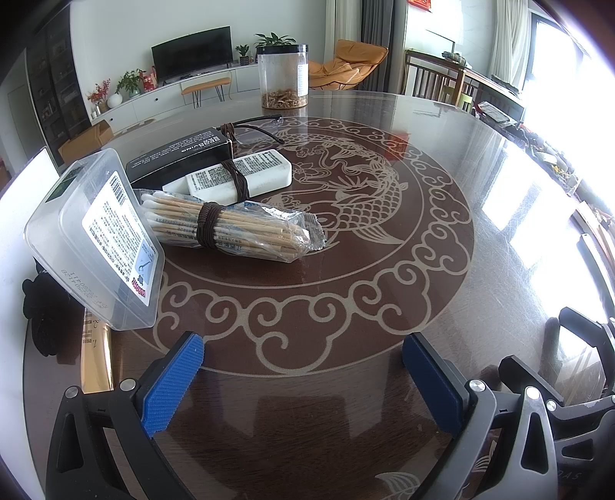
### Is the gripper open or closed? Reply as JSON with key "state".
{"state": "open"}

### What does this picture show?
A robot gripper with blue finger pads reaches over a glossy brown table holding a bundle of cotton swabs, a few boxes and a jar, with a living room behind.

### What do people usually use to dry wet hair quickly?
A hair dryer

### Give the depth of the black box at [181, 154] relative to the camera.
Measured from the camera, the black box at [181, 154] is 17.3 cm away.

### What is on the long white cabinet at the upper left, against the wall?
It is a flat-screen TV with a dark screen.

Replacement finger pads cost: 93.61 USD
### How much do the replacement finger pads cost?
93.61 USD

